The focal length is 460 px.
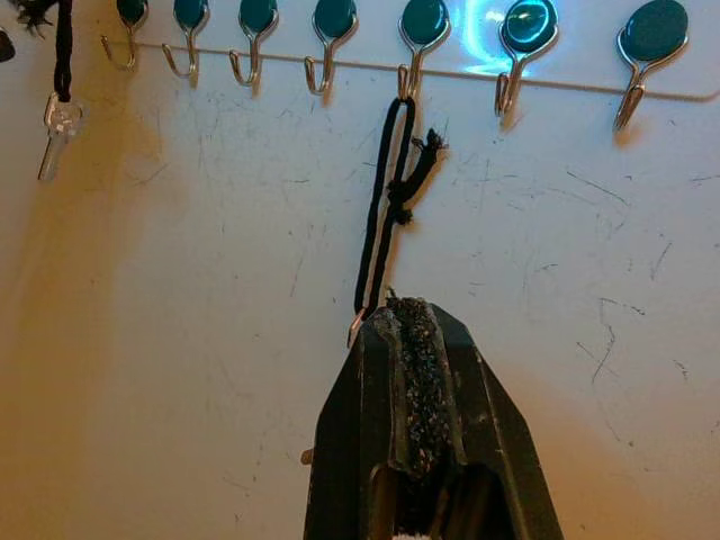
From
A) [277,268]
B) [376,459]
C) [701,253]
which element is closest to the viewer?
[376,459]

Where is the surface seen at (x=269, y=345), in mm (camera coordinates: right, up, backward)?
(-45, -41, -200)

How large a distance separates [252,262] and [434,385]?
142 millimetres

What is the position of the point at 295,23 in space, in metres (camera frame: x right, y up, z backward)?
(-0.030, 0.094, -0.184)

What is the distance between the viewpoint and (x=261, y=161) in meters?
0.196

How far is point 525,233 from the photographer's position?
0.499ft

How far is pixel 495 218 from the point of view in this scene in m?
0.156

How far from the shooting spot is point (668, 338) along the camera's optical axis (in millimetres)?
136

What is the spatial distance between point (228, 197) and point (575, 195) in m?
0.143

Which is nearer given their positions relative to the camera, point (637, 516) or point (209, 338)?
point (637, 516)

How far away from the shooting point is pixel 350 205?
177mm

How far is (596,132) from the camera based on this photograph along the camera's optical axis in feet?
0.467

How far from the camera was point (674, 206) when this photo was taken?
0.443 ft

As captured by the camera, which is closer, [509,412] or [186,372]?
[509,412]

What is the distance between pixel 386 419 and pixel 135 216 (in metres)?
0.207

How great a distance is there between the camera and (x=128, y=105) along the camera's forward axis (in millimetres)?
225

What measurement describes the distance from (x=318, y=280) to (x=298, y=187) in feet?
0.131
